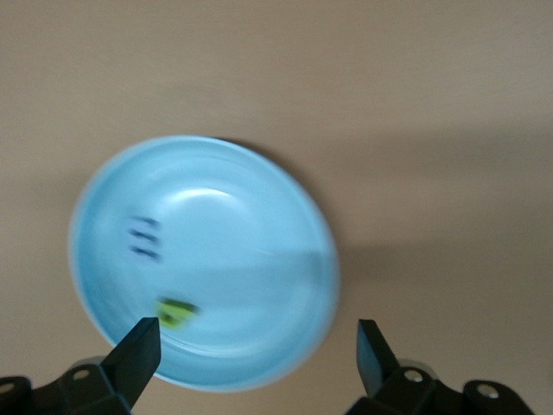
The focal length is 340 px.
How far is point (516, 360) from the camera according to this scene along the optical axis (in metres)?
0.260

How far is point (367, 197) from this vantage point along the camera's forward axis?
9.59 inches

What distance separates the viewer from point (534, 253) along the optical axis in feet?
0.785

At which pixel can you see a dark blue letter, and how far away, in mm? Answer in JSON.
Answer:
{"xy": [143, 238], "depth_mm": 263}

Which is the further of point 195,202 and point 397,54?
point 195,202

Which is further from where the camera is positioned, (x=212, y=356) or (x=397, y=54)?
(x=212, y=356)

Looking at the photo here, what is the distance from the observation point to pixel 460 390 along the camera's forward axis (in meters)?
0.257

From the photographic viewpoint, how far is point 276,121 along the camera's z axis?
9.43 inches

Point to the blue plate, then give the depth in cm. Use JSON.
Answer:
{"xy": [258, 199], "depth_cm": 24.6}

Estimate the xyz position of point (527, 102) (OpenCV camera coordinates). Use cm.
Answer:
(16.3, -7.1, 21.8)

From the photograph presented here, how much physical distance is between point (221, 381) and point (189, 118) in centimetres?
20.8

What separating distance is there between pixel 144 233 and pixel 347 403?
0.223 meters

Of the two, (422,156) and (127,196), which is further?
(127,196)

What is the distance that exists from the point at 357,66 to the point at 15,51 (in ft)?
0.834

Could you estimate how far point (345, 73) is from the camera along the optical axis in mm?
227

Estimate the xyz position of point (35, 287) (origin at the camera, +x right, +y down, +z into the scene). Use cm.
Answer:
(-21.8, 6.8, 29.8)

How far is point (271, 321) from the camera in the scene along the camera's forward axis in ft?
0.872

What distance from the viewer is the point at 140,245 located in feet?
0.868

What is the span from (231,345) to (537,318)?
0.237 meters
